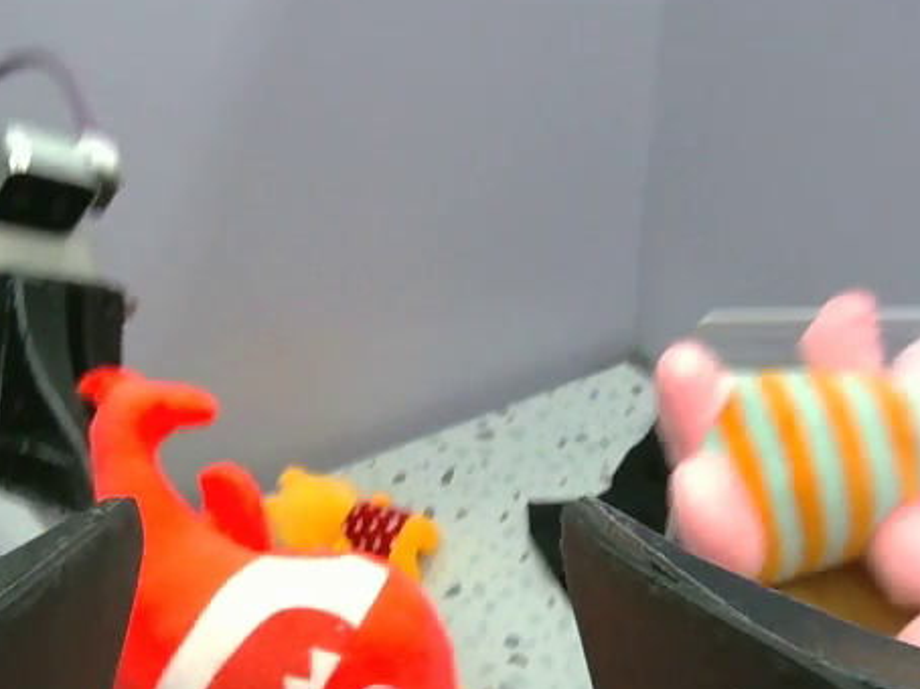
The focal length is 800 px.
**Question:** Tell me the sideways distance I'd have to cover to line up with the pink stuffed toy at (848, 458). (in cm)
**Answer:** 18.0 centimetres to the right.

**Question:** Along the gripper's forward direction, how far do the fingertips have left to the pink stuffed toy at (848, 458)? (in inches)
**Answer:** Roughly 3.4 inches.

